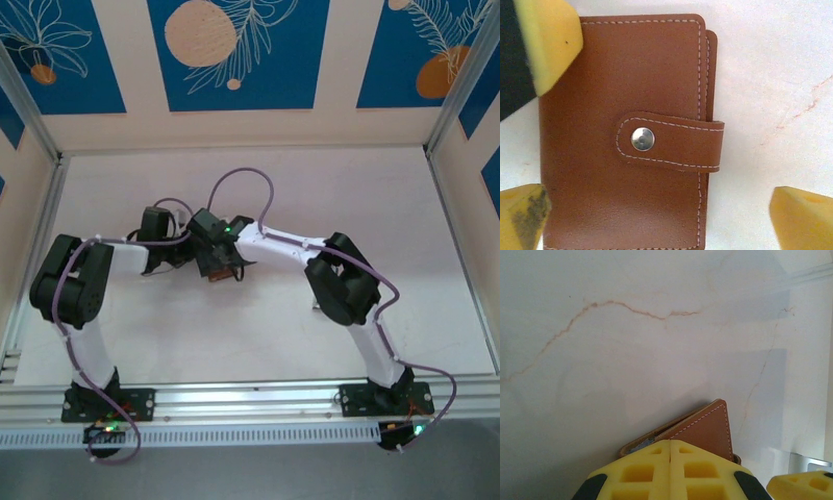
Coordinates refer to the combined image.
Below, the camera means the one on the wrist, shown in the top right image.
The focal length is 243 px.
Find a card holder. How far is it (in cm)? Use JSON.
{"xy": [626, 147], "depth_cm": 10.1}
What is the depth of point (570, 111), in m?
0.10
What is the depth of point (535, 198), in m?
0.09
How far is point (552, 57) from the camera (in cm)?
7.4
